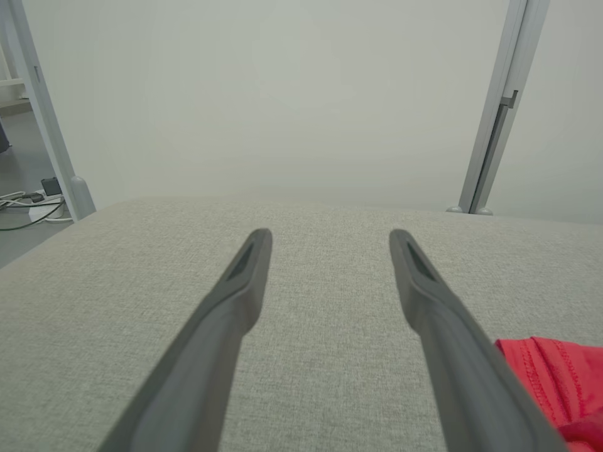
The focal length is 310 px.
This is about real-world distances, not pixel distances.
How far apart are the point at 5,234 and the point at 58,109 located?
0.667 m

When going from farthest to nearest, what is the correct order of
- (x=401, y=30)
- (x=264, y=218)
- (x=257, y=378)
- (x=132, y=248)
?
(x=401, y=30)
(x=264, y=218)
(x=132, y=248)
(x=257, y=378)

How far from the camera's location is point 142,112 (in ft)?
2.489

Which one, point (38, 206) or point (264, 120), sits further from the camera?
point (38, 206)

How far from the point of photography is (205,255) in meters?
0.328

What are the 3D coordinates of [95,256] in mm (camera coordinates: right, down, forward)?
(-211, 31, 342)

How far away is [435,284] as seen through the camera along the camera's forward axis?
2.98 inches

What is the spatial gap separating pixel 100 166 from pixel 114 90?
0.221 metres

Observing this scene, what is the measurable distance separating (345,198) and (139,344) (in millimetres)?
569

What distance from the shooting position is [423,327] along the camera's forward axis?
2.90 inches

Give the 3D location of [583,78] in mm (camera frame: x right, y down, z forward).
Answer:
(543, -287, 508)

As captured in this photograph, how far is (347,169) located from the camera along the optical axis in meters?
0.707

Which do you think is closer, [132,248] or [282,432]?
[282,432]

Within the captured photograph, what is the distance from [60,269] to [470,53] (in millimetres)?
704

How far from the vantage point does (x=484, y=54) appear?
531 millimetres

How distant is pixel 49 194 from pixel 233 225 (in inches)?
53.48

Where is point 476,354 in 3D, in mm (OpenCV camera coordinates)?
(35, 26, 59)

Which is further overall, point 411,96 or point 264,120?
point 264,120

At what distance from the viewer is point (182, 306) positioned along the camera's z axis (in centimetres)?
26.4

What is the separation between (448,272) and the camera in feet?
0.922

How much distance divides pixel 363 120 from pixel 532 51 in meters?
0.345

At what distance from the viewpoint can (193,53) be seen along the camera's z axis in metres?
0.661

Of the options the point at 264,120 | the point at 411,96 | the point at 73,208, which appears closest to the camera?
the point at 411,96
